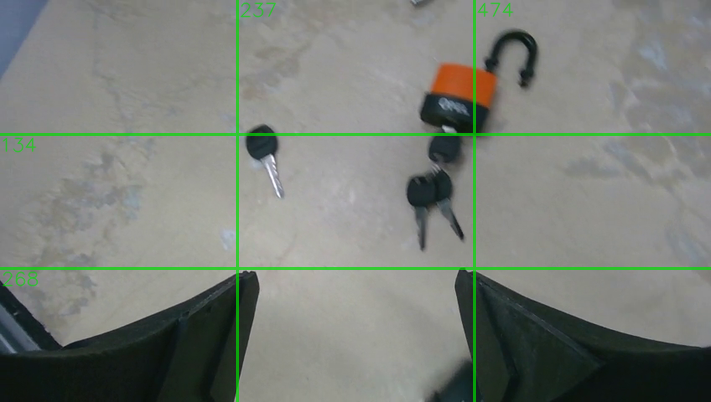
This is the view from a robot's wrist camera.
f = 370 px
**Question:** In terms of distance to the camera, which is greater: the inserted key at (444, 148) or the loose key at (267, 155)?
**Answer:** loose key

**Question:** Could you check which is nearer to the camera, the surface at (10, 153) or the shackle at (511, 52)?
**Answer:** shackle at (511, 52)

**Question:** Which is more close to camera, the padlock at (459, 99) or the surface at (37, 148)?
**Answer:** padlock at (459, 99)

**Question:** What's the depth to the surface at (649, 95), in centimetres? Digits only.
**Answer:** 24.2

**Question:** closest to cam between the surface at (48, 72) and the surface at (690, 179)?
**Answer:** surface at (690, 179)

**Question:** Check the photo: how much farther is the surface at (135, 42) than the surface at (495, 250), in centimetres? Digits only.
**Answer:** 9.9

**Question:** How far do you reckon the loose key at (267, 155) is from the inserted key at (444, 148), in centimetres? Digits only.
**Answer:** 14.5

